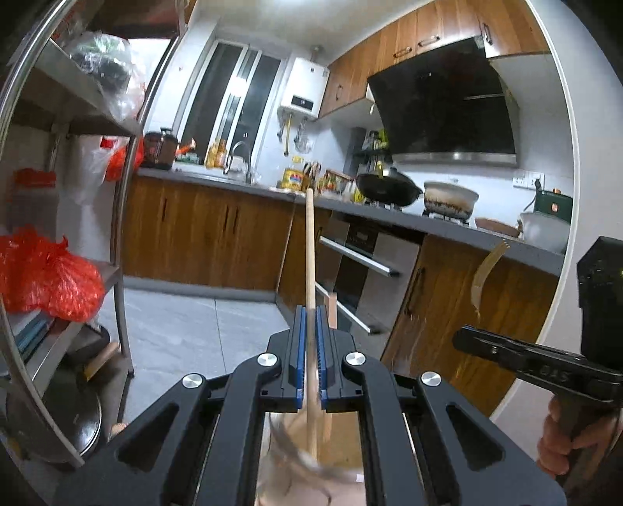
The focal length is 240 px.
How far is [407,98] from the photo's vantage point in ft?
3.478

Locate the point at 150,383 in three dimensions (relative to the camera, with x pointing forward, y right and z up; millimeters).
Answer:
(679, -609, -494)

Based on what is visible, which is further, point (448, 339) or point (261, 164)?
point (261, 164)

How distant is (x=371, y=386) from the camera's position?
0.065m

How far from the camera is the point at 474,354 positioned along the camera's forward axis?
5.42 inches

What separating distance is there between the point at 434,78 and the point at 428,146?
1.385ft

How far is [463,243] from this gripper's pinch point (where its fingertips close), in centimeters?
54.8

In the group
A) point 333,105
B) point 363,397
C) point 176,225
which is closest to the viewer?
point 363,397

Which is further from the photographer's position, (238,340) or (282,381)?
(238,340)

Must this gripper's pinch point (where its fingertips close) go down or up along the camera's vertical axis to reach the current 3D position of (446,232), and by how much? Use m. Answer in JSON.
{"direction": "up", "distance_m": 0.095}

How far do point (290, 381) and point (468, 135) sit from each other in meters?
1.298

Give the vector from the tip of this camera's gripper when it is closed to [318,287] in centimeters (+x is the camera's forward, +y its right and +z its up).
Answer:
(93.7, 4.6, -10.7)

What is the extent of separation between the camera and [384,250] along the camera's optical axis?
782 mm

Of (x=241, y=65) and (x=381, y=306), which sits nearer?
(x=381, y=306)

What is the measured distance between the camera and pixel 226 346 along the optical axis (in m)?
1.091

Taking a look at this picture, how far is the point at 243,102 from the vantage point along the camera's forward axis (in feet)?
5.908

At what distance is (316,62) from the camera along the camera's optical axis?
1.760 meters

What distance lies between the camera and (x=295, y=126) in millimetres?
1902

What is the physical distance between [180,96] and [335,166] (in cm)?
143.0

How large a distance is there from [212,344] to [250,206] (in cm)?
85.3

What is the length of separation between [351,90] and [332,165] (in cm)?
67.1

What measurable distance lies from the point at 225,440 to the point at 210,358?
3.618 feet

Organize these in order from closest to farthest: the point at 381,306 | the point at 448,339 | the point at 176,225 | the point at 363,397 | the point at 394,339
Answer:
the point at 363,397 → the point at 448,339 → the point at 394,339 → the point at 381,306 → the point at 176,225

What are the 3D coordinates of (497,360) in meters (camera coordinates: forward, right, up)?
(0.117, 0.133, -0.074)

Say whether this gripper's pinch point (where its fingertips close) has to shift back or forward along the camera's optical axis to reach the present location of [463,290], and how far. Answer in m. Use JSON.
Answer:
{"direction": "forward", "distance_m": 0.366}

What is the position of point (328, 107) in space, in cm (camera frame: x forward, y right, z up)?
(168.7, 16.4, 121.7)

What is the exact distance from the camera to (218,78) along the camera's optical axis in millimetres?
1623
